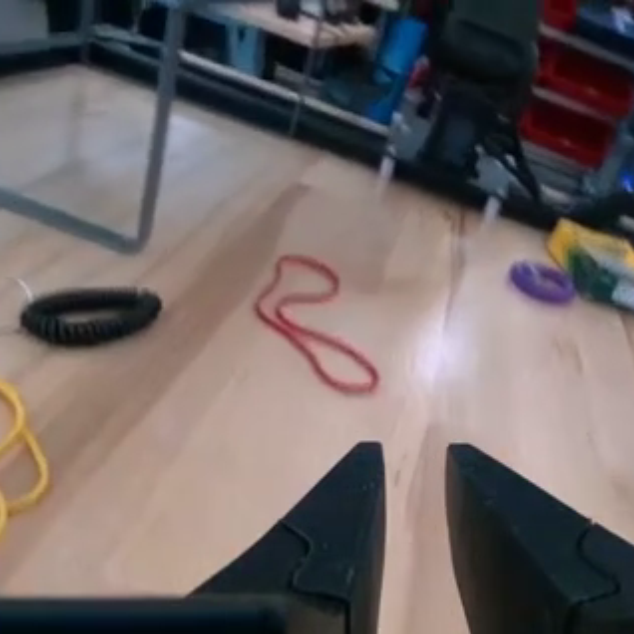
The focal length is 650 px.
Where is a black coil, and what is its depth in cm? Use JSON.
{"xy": [128, 306], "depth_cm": 29.9}
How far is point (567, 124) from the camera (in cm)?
376.4
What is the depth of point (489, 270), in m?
0.494
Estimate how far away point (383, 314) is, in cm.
38.1
